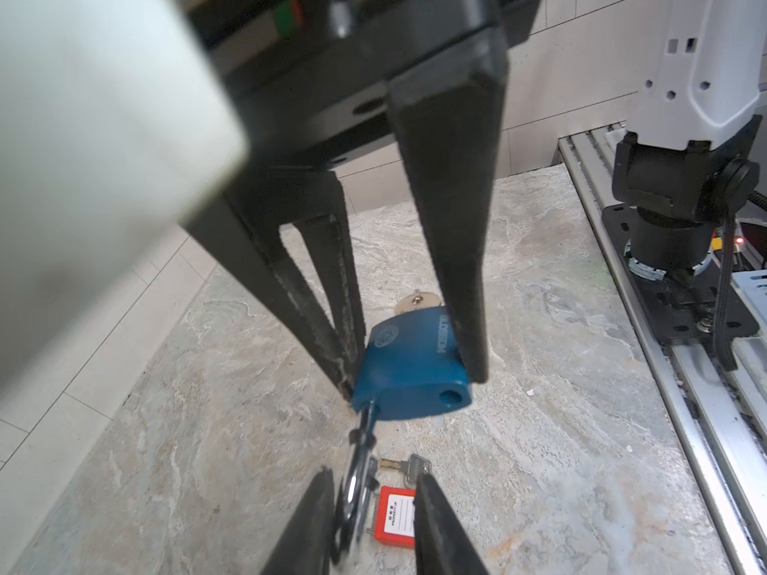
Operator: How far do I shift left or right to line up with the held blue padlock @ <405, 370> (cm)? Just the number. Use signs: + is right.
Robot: +1.2
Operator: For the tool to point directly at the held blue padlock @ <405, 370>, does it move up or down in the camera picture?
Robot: up
